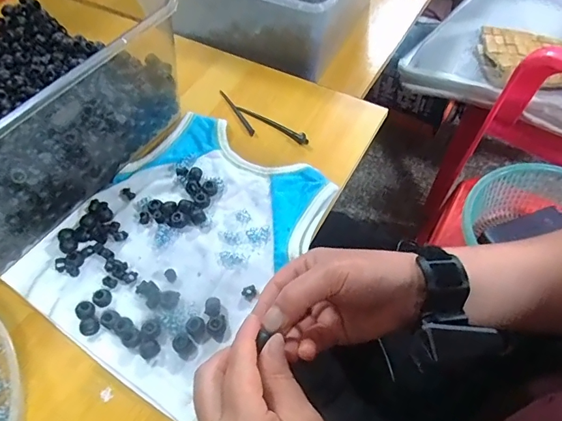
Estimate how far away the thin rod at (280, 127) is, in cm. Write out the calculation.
Edges: (238, 106), (307, 144)
Actual size: about 9.0 cm
Size in the image = sqrt((307 - 238)^2 + (144 - 106)^2) = 79 px
Focal length: about 430 px
Distance = focal length * actual size / size in the image = 430 * 9.0 / 79 = 49.0 cm
